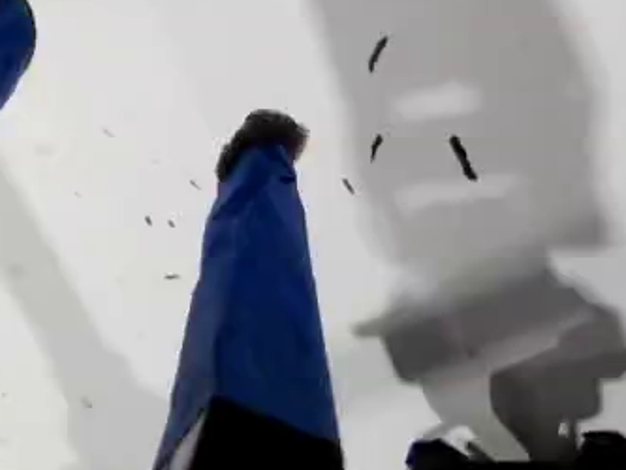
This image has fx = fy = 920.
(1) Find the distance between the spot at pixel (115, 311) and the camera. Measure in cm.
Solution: Estimated at 33.3 cm.
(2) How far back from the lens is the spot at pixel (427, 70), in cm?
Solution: Roughly 23.9 cm.
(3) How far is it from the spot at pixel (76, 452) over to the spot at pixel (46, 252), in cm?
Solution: Roughly 11.6 cm in a straight line.
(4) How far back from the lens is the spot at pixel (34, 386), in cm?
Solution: 37.8 cm, roughly.
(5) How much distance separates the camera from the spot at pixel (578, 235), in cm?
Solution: It's roughly 25.9 cm from the lens.
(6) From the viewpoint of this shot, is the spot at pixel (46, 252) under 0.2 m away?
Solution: Nope.
